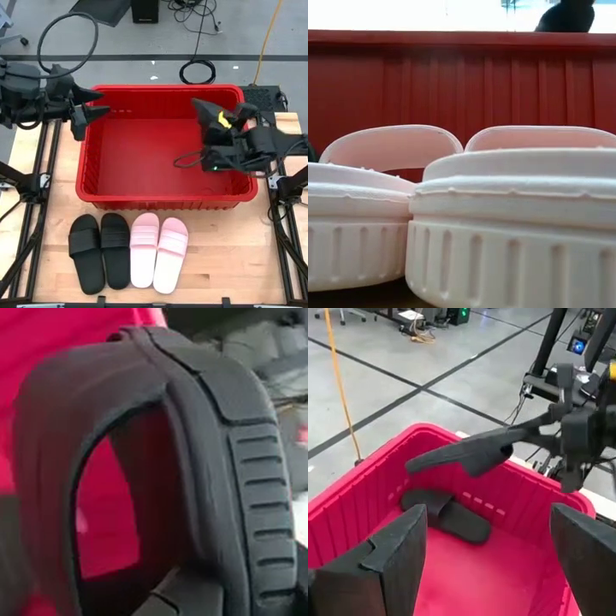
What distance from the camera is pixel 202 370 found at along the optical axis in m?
0.10

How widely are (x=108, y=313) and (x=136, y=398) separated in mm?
282

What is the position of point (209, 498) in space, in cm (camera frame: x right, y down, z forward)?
(1.0, 0.6, 8.6)

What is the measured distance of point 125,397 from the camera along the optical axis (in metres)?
0.11

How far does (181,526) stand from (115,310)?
0.30 metres

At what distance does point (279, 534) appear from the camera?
84 millimetres

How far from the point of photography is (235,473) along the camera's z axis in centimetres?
8.8

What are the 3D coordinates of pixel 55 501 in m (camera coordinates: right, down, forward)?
(-0.025, 0.010, 0.130)

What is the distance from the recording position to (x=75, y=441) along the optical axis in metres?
0.12

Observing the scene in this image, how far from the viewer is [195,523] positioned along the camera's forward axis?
0.09m

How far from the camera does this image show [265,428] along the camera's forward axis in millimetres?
89

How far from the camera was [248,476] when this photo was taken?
8.7 cm

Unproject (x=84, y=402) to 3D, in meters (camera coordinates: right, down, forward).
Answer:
(-0.016, -0.014, 0.119)

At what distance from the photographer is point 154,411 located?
0.10m
